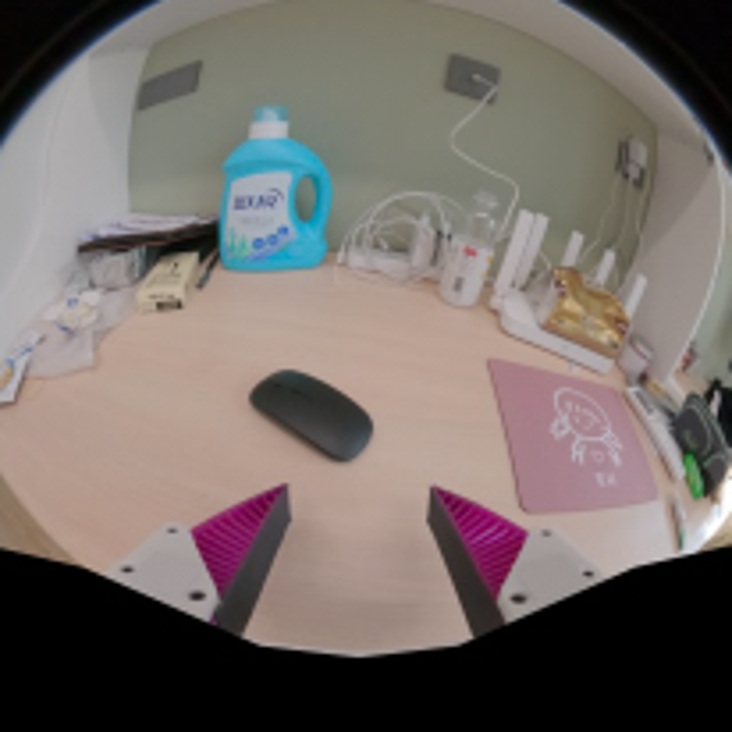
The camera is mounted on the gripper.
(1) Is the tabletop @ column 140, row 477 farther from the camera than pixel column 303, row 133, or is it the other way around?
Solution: pixel column 303, row 133
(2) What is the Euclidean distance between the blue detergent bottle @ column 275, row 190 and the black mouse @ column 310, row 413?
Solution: 0.341 m
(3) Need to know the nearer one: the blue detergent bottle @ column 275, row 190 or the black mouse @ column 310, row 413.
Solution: the black mouse
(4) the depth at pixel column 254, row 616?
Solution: 0.134 m
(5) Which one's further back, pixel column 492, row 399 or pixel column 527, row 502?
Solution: pixel column 492, row 399
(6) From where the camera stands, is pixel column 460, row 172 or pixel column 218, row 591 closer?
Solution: pixel column 218, row 591
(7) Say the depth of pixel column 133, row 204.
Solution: 0.487 m
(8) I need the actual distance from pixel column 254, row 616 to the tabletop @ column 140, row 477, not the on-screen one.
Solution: 0.140 m
